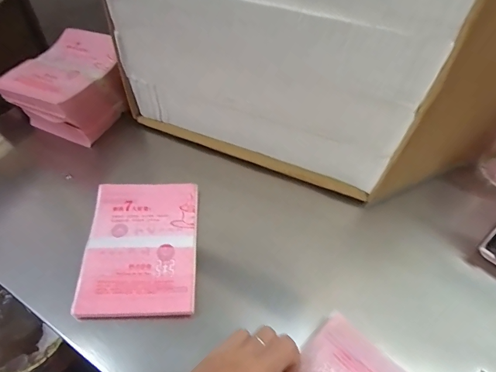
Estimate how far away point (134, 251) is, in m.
0.390
